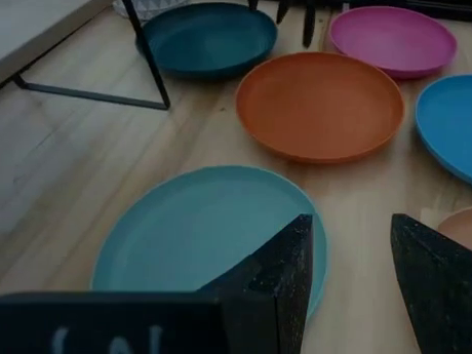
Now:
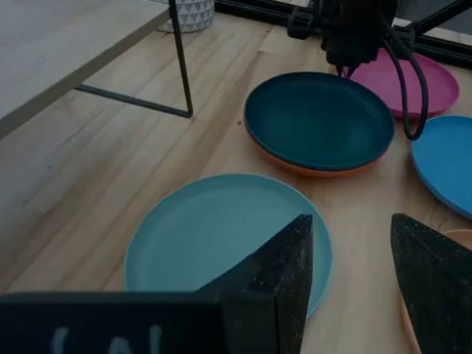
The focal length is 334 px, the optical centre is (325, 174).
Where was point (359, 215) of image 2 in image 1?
[360, 200]
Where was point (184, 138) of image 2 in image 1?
[162, 131]
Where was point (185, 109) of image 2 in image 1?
[160, 100]
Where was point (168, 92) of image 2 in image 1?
[143, 86]
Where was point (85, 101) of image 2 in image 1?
[55, 103]
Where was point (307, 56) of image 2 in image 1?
[293, 31]
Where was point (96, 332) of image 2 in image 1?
on the gripper
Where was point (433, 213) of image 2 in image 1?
[446, 189]
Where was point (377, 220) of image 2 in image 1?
[381, 202]
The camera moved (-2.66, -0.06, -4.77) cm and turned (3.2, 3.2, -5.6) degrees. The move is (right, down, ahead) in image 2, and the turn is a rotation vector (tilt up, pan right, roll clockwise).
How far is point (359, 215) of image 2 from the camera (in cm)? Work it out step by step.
Same point in image 1: (360, 200)
Lens distortion: small
With the camera's turn undone = (360, 200) rotated by (-3.2, -3.2, 5.6) degrees = (338, 221)
Disparity in x = 338 − 359 = -21 px
Pixels from centre = 338 − 325 = 13 px
Depth = (focal length × move right − pixels from centre × move ahead) ÷ disparity = (334 × (-2.66) − 13 × (-4.77)) ÷ (-21) = (-888.44 − (-62.01)) ÷ (-21) = -826.43 ÷ (-21) = 39.4 cm
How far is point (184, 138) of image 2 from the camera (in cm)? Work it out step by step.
Same point in image 1: (162, 131)
Lens distortion: small
With the camera's turn undone = (162, 131) rotated by (-3.2, -3.2, 5.6) degrees = (144, 132)
Disparity in x = 144 − 184 = -40 px
Pixels from centre = 144 − 325 = -181 px
Depth = (focal length × move right − pixels from centre × move ahead) ÷ disparity = (334 × (-2.66) − (-181) × (-4.77)) ÷ (-40) = (-888.44 − 863.37) ÷ (-40) = -1751.81 ÷ (-40) = 43.8 cm
